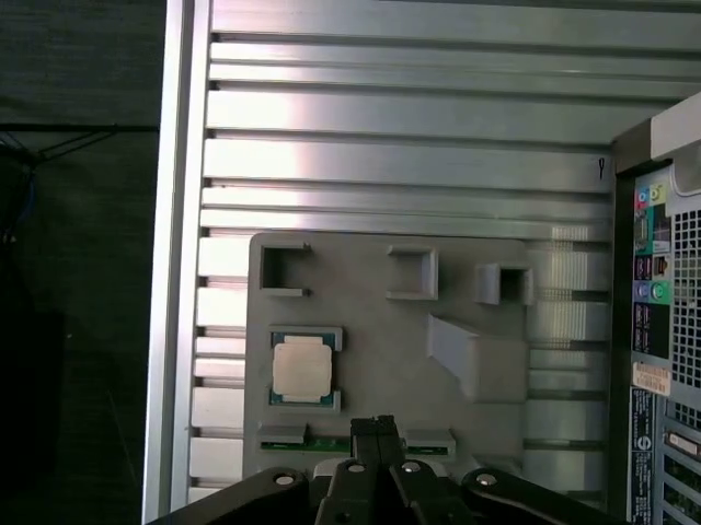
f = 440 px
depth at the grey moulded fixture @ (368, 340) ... 34 cm
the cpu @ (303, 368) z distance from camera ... 32 cm
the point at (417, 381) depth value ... 34 cm
